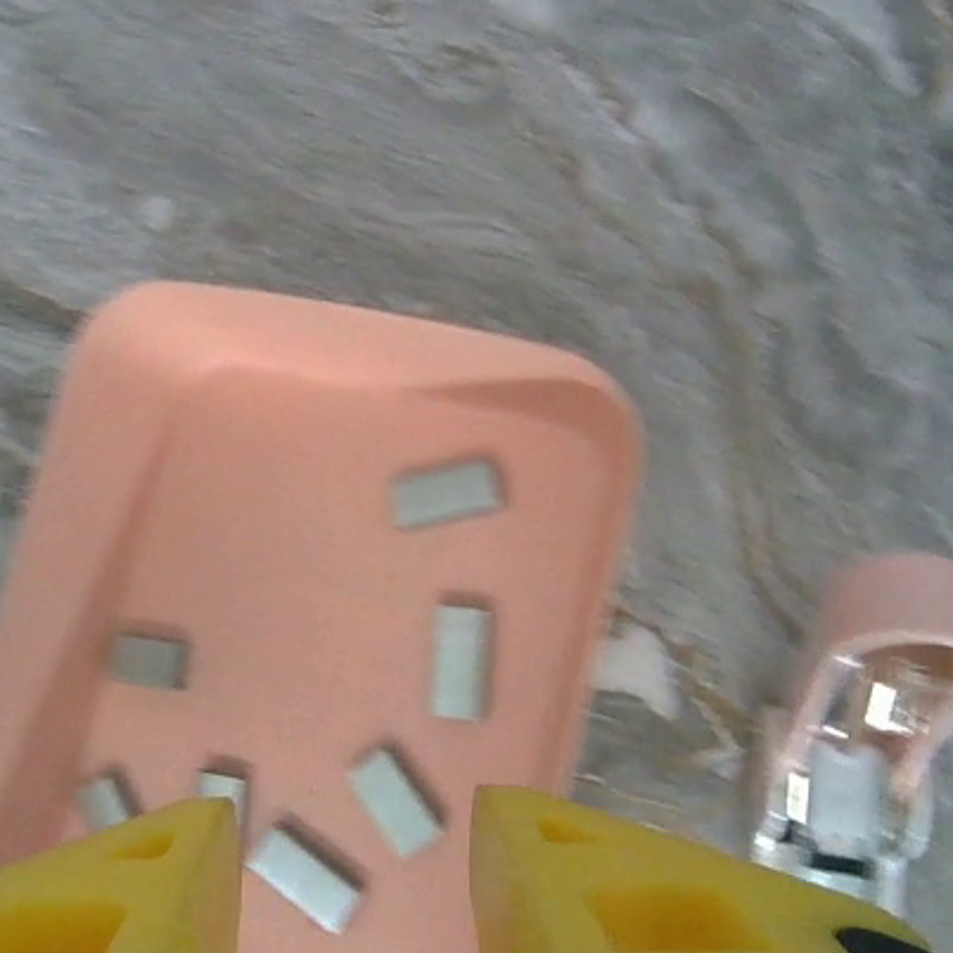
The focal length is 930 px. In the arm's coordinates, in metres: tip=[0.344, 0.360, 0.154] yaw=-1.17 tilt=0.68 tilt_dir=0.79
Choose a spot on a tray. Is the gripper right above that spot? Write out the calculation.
Tray: at (295, 425)
Spot straight below the gripper: (521, 730)
Error right in the image ~ -0.054 m
Error up in the image ~ 0.078 m
Image right, in the arm's axes = (cos(yaw), sin(yaw)) = (cos(-1.17), sin(-1.17)) = (0.390, -0.921)
Image up, in the arm's axes = (-sin(yaw), cos(yaw)) = (0.921, 0.390)
Move = error right * image right + error up * image up = -0.054 * (0.390, -0.921) + 0.078 * (0.921, 0.390) = (0.051, 0.080) m
Target = tip + move = (0.344, 0.360) + (0.051, 0.080) = (0.395, 0.440) m
Distance to move = sqrt(0.051**2 + 0.080**2) = 0.095 m
Lined up (within 0.02 m)? 0.095 >= 0.02, so no
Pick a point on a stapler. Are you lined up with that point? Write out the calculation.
Stapler: at (871, 717)
Spot straight below the gripper: (521, 730)
Error right in the image ~ 0.070 m
Error up in the image ~ 0.004 m
Image right, in the arm's axes = (cos(yaw), sin(yaw)) = (cos(-1.17), sin(-1.17)) = (0.390, -0.921)
Image up, in the arm's axes = (-sin(yaw), cos(yaw)) = (0.921, 0.390)
Move = error right * image right + error up * image up = 0.070 * (0.390, -0.921) + 0.004 * (0.921, 0.390) = (0.031, -0.063) m
Target = tip + move = (0.344, 0.360) + (0.031, -0.063) = (0.375, 0.297) m
Distance to move = sqrt(0.031**2 + (-0.063)**2) = 0.070 m
Lined up (within 0.02 m)? 0.070 >= 0.02, so no
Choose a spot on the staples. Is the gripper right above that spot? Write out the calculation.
Staples: at (461, 657)
Spot straight below the gripper: (521, 730)
Error right in the image ~ -0.013 m
Error up in the image ~ 0.018 m
Image right, in the arm's axes = (cos(yaw), sin(yaw)) = (cos(-1.17), sin(-1.17)) = (0.390, -0.921)
Image up, in the arm's axes = (-sin(yaw), cos(yaw)) = (0.921, 0.390)
Move = error right * image right + error up * image up = -0.013 * (0.390, -0.921) + 0.018 * (0.921, 0.390) = (0.012, 0.019) m
Target = tip + move = (0.344, 0.360) + (0.012, 0.019) = (0.356, 0.379) m
Distance to move = sqrt(0.012**2 + 0.019**2) = 0.022 m
Lined up (within 0.02 m)? 0.022 >= 0.02, so no
